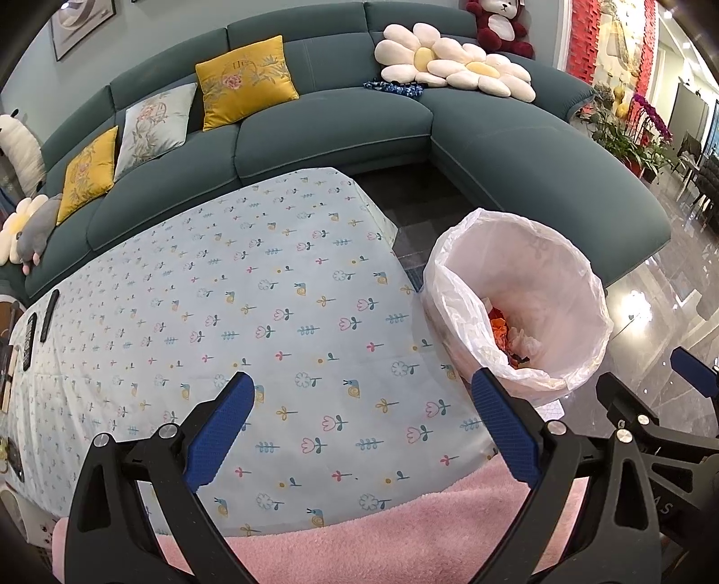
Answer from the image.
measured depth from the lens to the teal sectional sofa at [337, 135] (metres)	0.785
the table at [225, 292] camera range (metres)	0.337
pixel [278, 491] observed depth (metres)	0.199
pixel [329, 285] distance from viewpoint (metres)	0.330
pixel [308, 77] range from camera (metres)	0.977
